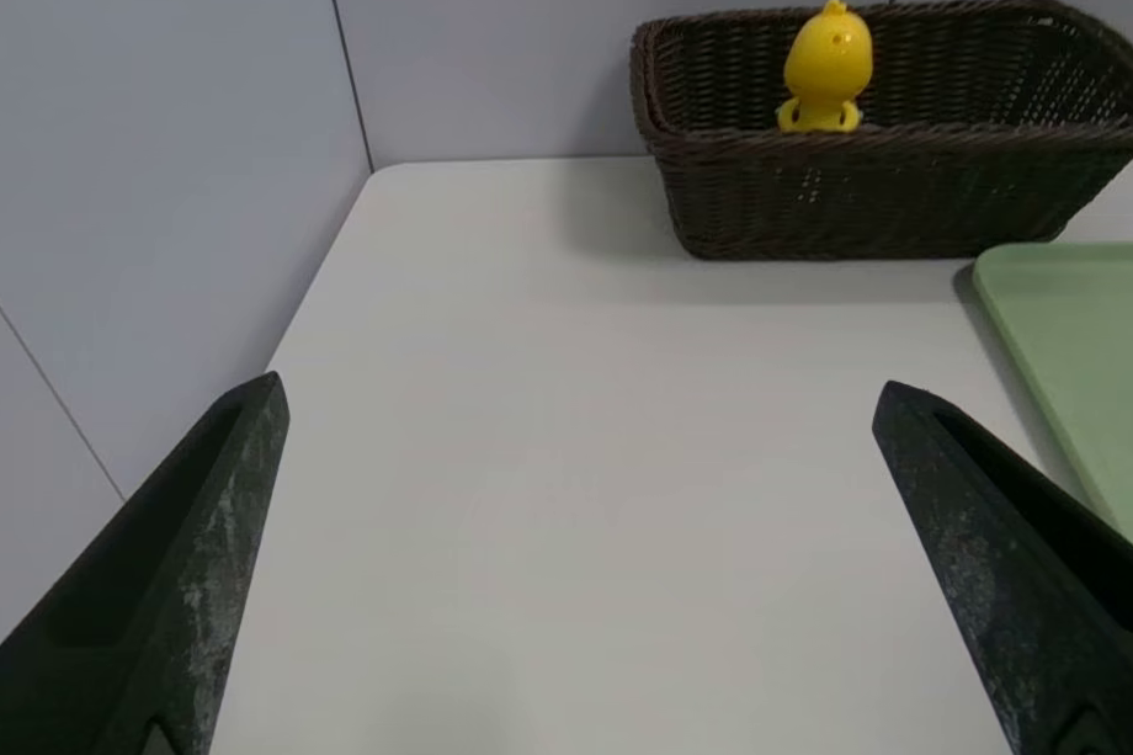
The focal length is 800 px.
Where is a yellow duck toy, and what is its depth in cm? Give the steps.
Pixel: (829, 54)
Edge pixels: (786, 61), (871, 73)
Span in the image = √((871 - 786)² + (73 - 61)²) = 86 px
Real span ≈ 5.2 cm
Distance from the camera = focal length × real span / span in the image = 800 × 5.2 / 86 = 48.4 cm
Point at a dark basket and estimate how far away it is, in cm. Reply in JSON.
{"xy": [1015, 101], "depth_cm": 55.6}
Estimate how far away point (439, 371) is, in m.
0.467
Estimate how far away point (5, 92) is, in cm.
29.7
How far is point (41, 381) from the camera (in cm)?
32.0
